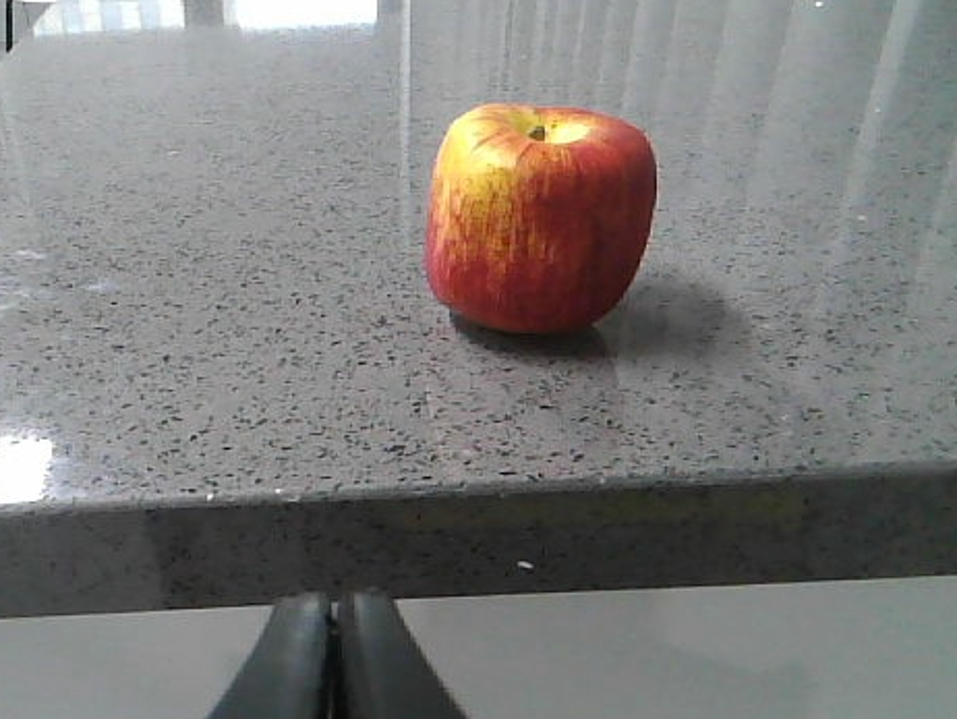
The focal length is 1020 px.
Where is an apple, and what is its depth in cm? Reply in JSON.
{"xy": [541, 193], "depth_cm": 29.1}
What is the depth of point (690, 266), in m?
0.373
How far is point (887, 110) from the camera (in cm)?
51.1
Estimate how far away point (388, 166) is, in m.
0.474
